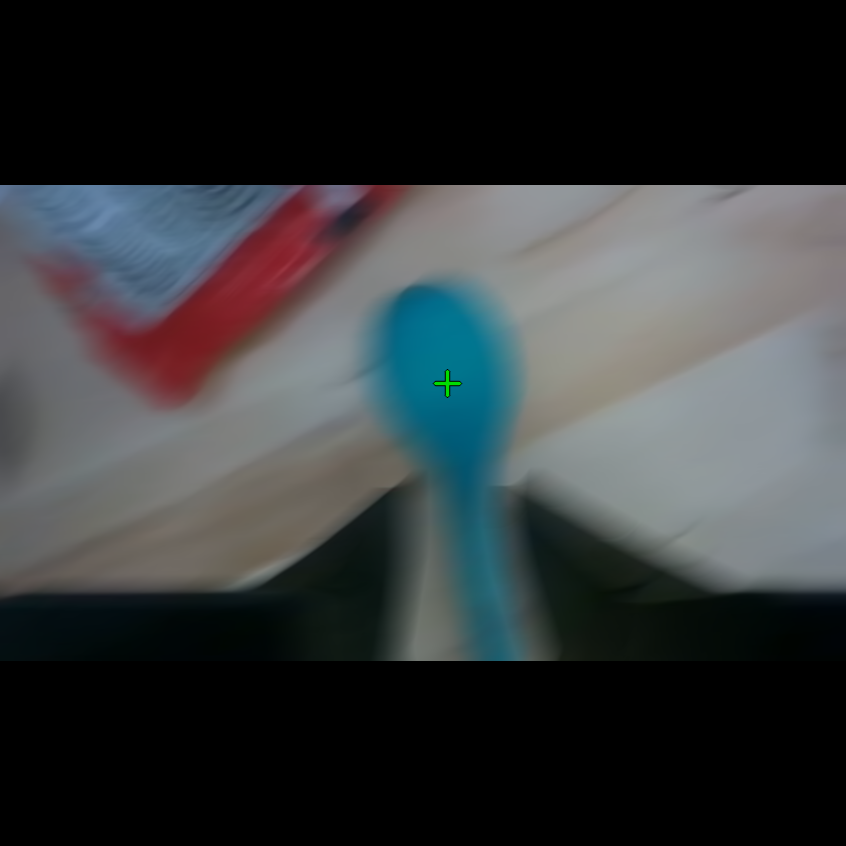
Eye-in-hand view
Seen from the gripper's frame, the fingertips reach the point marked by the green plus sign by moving 0.5 centimeters left, 2.7 centimeters up and 1.3 centimeters forward.
